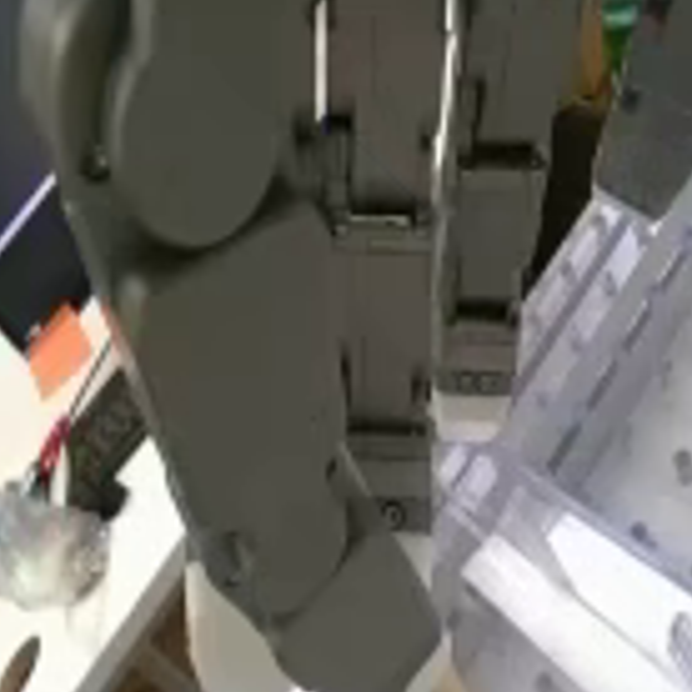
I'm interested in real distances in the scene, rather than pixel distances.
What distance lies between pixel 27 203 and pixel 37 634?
0.41 m

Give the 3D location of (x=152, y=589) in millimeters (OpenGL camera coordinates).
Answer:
(-155, -148, -551)

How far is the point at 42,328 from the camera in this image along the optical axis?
87.1 centimetres

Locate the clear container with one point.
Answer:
(654,614)

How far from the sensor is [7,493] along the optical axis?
0.59 metres

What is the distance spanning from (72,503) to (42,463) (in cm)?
18.5

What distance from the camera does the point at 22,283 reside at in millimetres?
858

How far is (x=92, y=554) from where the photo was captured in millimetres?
623

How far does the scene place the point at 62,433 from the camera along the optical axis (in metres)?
0.90

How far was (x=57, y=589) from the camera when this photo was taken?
0.59 m

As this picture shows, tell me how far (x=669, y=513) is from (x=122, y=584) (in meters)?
0.44

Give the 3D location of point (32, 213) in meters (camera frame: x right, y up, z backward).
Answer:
(-0.384, 0.123, -0.850)

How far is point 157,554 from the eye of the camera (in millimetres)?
570

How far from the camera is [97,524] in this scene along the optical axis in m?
0.65
